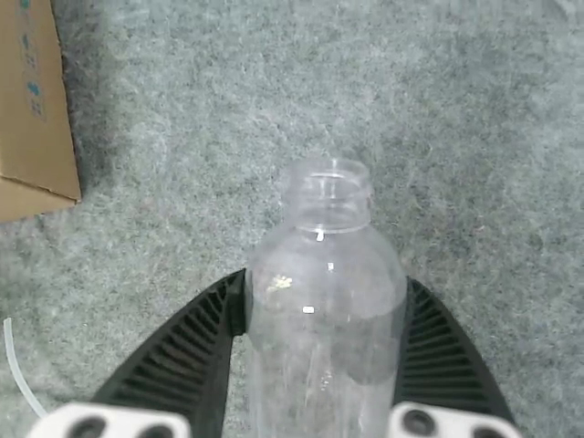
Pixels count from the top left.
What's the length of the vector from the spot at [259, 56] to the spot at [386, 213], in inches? About 4in apart.
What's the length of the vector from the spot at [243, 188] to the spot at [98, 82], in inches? About 4in apart.
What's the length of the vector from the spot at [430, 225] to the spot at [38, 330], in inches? About 8in apart.
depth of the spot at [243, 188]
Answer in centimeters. Around 21cm.
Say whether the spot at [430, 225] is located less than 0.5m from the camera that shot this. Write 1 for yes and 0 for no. 1
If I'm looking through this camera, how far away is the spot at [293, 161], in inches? Roughly 8in.
